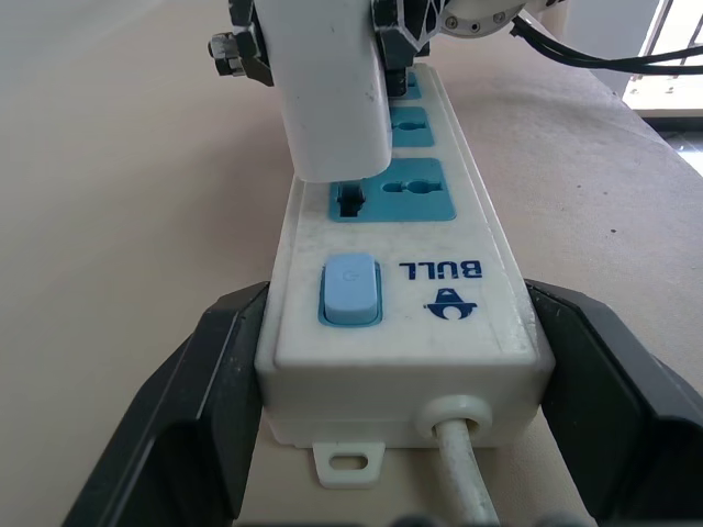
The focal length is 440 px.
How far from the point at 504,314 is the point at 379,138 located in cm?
4.5

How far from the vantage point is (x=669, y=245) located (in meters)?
0.152

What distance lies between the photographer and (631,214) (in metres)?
0.165

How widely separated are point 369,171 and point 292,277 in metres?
0.029

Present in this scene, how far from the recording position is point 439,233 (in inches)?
4.13

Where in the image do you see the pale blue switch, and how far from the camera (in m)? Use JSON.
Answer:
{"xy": [349, 290], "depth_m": 0.087}

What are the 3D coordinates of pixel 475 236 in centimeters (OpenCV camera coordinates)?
(2.9, -0.7, 10.3)

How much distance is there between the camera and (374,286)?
0.288ft

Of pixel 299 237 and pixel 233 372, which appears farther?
pixel 299 237

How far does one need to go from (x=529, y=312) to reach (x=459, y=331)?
0.61 inches

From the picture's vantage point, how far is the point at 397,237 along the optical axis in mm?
104

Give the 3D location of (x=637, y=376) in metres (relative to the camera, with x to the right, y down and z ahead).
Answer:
(0.041, 0.016, 0.062)

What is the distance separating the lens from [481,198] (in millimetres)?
118

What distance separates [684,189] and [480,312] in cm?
14.9

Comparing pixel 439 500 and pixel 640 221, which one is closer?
pixel 439 500

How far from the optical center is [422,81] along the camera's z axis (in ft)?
0.615

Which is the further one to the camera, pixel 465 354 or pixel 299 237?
pixel 299 237

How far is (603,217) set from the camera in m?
0.164
